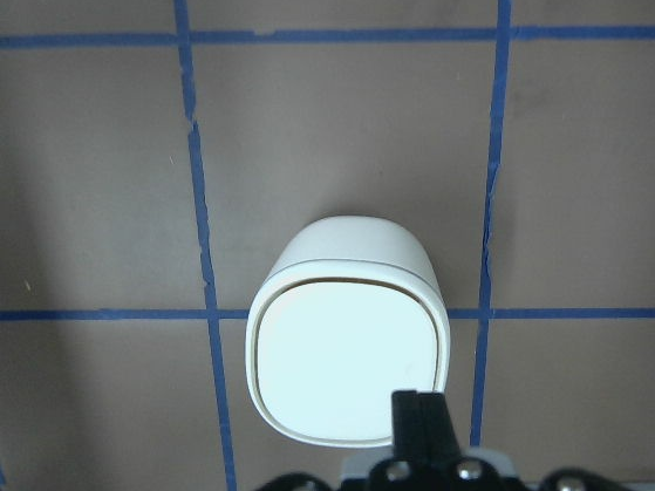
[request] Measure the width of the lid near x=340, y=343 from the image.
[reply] For the lid near x=340, y=343, the width is 0.118 m.
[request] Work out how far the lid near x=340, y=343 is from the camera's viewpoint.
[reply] The depth of the lid near x=340, y=343 is 0.342 m.
